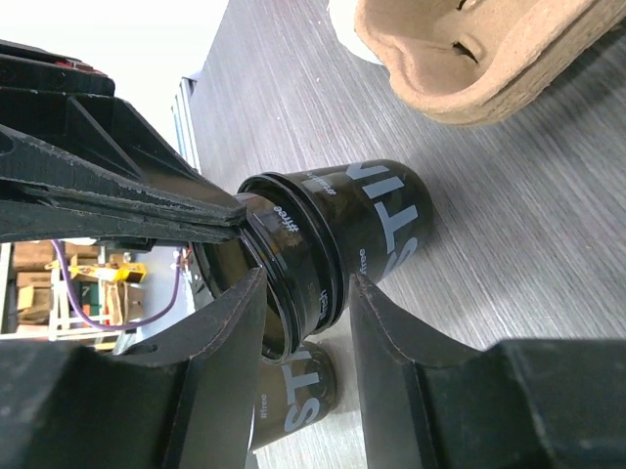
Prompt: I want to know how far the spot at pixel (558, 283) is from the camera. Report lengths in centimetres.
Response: Approx. 18.4 cm

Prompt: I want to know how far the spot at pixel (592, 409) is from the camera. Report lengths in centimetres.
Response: Approx. 3.1 cm

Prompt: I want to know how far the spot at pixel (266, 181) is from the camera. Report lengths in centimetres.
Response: Approx. 18.2 cm

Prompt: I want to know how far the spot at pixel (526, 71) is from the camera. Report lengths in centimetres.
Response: Approx. 14.0 cm

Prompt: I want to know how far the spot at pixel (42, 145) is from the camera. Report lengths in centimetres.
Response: Approx. 11.9 cm

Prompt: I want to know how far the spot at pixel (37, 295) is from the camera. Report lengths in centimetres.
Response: Approx. 287.4 cm

